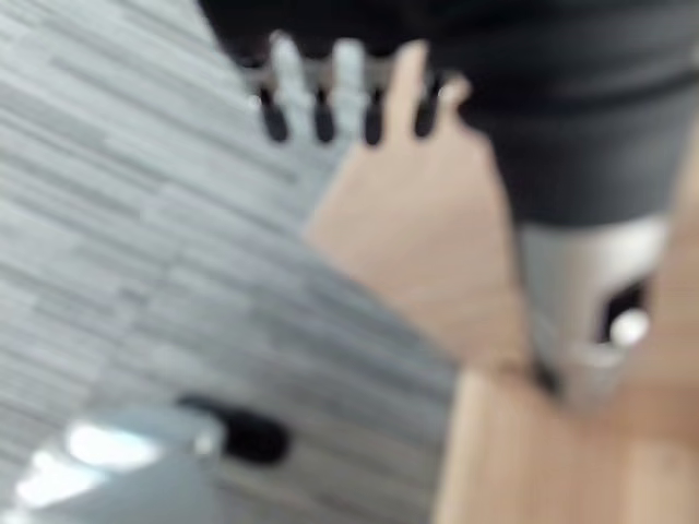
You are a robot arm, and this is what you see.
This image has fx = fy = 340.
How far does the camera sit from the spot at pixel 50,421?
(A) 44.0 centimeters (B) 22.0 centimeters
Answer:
A
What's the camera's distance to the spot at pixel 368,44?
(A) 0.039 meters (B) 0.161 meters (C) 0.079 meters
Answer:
C
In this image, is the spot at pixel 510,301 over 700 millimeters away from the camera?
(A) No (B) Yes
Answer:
A
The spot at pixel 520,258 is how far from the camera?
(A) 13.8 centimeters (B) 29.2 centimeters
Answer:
A
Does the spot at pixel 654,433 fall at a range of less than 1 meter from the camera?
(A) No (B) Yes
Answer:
B
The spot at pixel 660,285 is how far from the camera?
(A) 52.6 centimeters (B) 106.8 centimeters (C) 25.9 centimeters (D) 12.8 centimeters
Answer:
C
